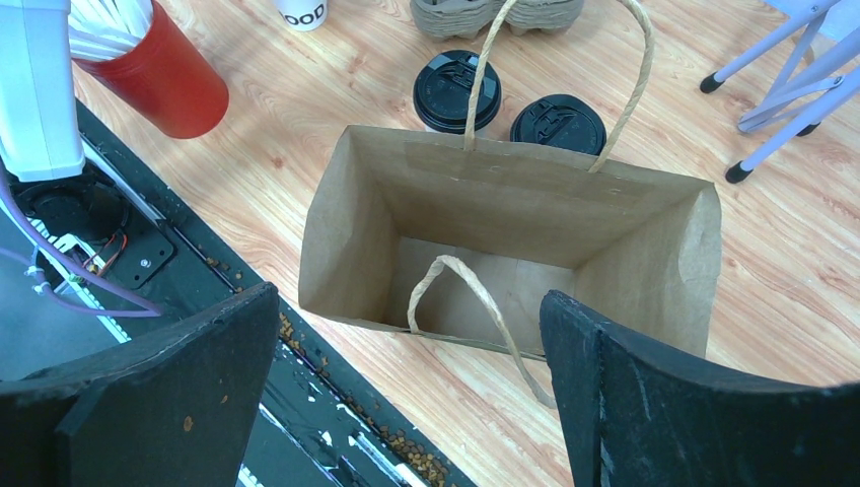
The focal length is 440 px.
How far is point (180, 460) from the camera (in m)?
0.090
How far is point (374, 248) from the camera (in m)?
0.371
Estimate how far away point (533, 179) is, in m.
0.282
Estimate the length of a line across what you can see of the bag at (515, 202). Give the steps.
Real size: about 22.8 cm
Edges: (311, 202), (718, 202)
Size in pixels = 718 - 311 = 407 px
